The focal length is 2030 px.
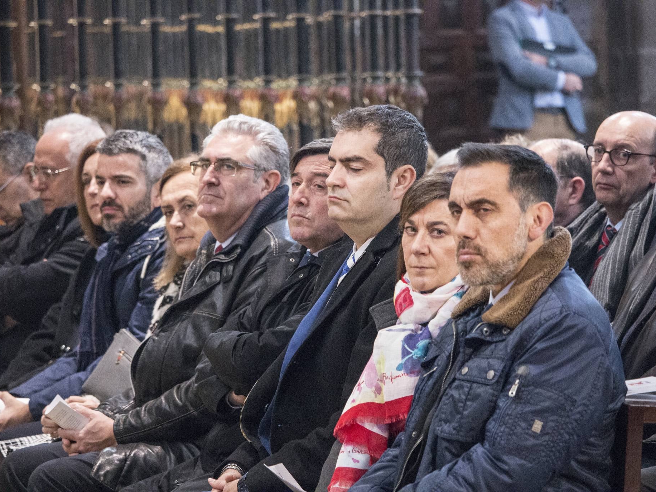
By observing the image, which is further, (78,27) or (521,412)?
(78,27)

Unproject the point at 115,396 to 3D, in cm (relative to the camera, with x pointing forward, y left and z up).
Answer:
(753, 79, -56)

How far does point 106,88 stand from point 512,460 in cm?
878

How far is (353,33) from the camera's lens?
1203cm

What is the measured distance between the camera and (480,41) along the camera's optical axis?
14.7 meters

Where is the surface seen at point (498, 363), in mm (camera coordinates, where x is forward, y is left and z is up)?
(4217, -354, -245)

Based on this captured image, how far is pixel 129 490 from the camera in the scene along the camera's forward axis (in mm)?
6350

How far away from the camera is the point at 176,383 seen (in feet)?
22.3

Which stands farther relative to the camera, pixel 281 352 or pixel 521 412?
pixel 281 352

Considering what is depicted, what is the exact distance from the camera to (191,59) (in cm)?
1212

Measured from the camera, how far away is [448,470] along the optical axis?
13.9 feet

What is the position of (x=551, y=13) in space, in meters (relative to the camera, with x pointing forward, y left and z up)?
(13.47, -1.49, 1.54)

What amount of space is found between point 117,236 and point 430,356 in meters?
4.03

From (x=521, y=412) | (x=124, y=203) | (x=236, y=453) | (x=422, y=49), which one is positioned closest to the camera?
(x=521, y=412)

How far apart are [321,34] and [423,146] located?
646cm

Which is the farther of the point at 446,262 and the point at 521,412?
the point at 446,262

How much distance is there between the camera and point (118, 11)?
12.4 m

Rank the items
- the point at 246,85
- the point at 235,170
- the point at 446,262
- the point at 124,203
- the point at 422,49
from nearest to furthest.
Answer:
the point at 446,262
the point at 235,170
the point at 124,203
the point at 246,85
the point at 422,49

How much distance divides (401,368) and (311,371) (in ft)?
2.37

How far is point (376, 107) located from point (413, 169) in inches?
8.3

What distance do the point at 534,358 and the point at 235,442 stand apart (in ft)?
7.02

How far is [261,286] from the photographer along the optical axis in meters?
6.50

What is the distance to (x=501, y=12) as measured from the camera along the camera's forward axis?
13.2 metres
